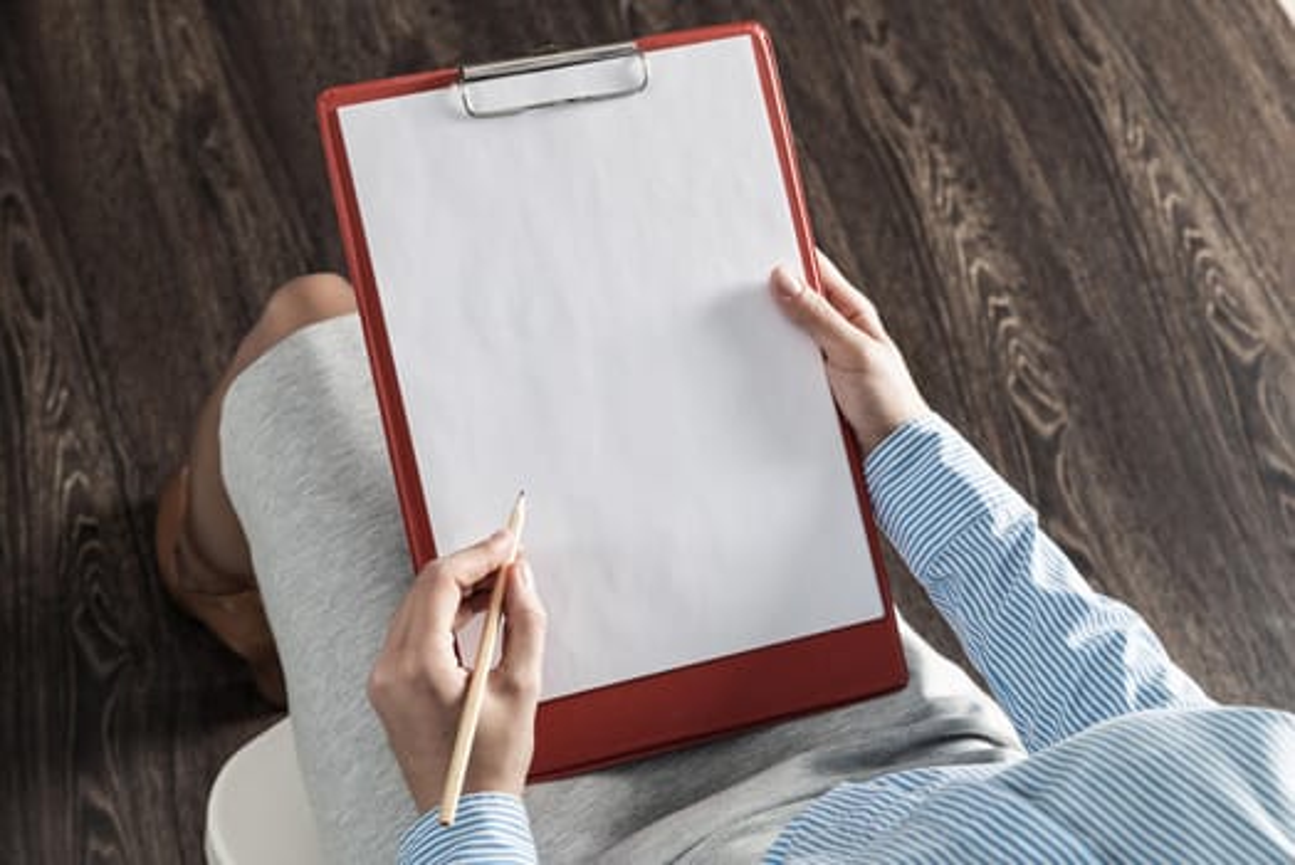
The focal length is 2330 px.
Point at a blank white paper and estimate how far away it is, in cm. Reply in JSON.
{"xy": [616, 364], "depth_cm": 116.6}
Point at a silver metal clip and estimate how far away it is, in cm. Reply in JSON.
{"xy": [552, 65], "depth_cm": 116.5}
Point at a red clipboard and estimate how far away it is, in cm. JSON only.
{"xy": [695, 683], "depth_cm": 116.9}
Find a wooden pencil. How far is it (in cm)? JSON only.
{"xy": [480, 678], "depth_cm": 106.6}
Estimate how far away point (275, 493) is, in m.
1.278
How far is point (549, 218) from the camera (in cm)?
116.5
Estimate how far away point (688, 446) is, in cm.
117.1
